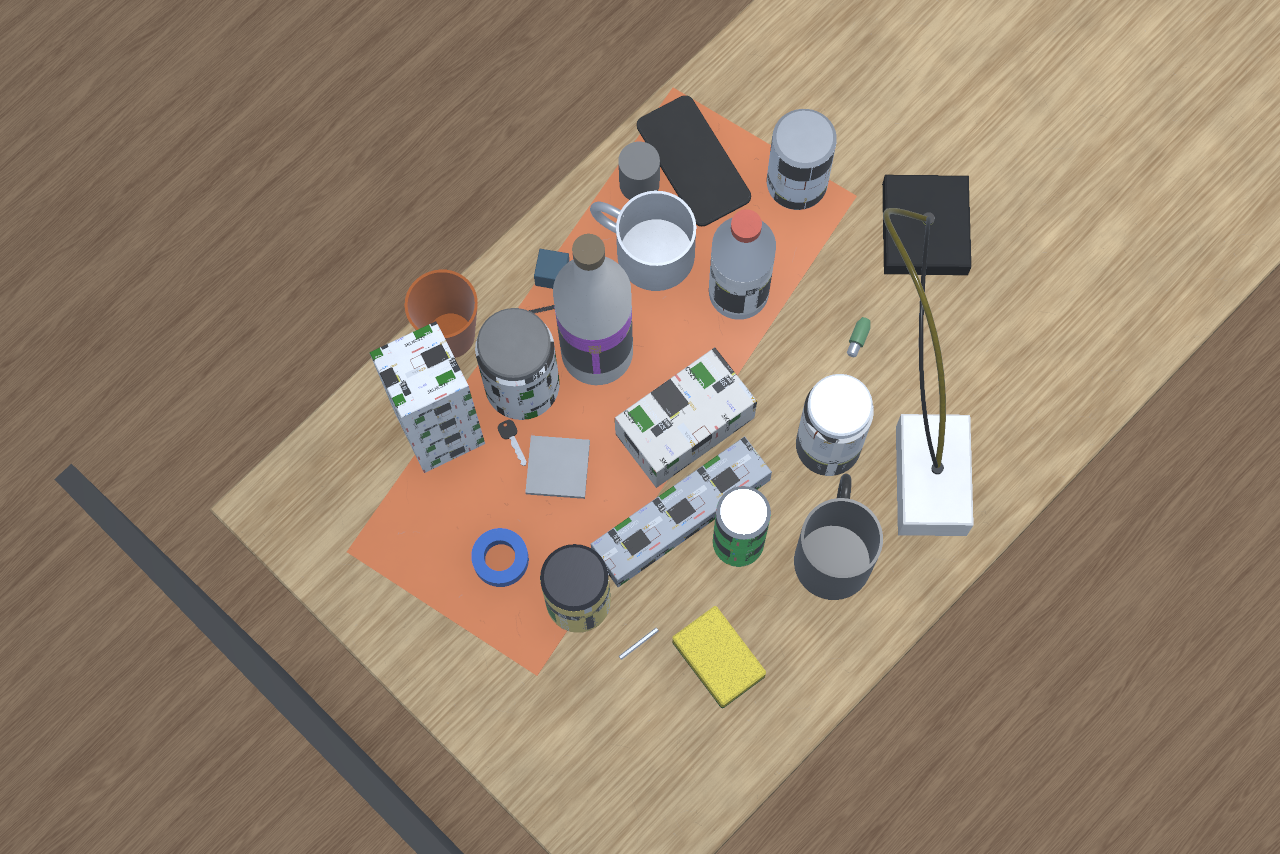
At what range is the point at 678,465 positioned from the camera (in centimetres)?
214.5

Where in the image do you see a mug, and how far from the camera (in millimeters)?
(652, 238), 2240 millimeters

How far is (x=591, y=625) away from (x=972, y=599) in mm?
961

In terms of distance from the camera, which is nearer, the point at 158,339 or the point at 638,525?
the point at 638,525

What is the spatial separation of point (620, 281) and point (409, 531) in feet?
1.186

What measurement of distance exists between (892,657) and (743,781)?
0.196m

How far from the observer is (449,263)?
10.032 feet

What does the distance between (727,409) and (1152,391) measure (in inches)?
17.85

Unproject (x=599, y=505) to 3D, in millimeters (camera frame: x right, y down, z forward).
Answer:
(-42, 81, 2164)

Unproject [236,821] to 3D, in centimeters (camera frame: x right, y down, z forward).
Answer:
(-54.6, 53.4, 283.8)

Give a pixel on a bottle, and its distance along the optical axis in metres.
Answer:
[741, 265], 2.079 metres

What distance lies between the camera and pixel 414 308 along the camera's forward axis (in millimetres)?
2149

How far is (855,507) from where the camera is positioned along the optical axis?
2063 mm

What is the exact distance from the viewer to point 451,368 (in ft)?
6.525

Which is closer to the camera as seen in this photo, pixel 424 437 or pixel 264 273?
pixel 424 437

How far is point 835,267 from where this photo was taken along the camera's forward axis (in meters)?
2.235

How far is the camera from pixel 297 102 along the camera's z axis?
123.22 inches

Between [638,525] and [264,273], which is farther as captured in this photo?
[264,273]

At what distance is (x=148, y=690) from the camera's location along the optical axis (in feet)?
9.475
